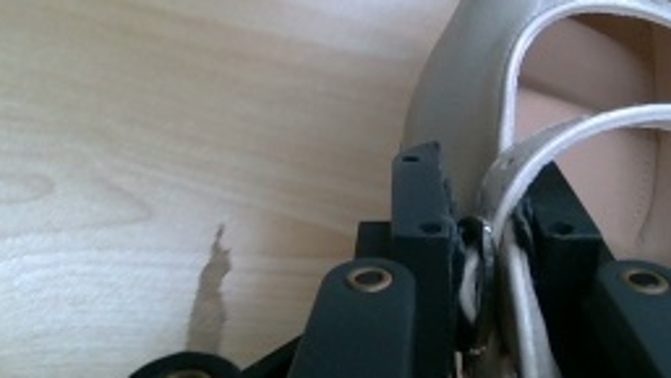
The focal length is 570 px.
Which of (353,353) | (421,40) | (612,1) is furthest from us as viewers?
(421,40)

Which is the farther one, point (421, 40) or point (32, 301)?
point (421, 40)

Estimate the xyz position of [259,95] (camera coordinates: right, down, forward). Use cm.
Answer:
(-2.4, -3.1, 19.3)

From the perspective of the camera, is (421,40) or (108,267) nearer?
(108,267)

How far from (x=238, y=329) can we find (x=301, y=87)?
0.277 feet

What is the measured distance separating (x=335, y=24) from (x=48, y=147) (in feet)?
0.347

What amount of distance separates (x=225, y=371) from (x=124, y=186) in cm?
11.6

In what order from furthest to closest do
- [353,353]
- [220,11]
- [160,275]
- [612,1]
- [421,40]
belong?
[421,40] → [220,11] → [160,275] → [612,1] → [353,353]

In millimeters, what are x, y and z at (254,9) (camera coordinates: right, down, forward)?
(-27, -63, 203)

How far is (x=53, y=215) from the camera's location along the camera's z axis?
15.8cm

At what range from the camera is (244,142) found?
0.185 m

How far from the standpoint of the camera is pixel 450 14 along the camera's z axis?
242mm

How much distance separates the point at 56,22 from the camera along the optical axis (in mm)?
175

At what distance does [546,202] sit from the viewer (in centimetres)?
8.7

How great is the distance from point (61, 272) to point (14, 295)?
1.1 cm

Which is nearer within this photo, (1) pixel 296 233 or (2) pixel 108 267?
(2) pixel 108 267

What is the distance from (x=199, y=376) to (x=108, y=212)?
0.111 metres

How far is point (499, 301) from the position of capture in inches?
3.33

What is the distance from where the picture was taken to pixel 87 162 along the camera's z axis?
0.165 meters

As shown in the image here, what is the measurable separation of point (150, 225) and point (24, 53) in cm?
5.9

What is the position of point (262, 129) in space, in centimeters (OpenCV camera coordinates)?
(-2.3, -2.0, 18.9)

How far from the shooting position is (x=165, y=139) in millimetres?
176

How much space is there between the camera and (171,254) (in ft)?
0.544
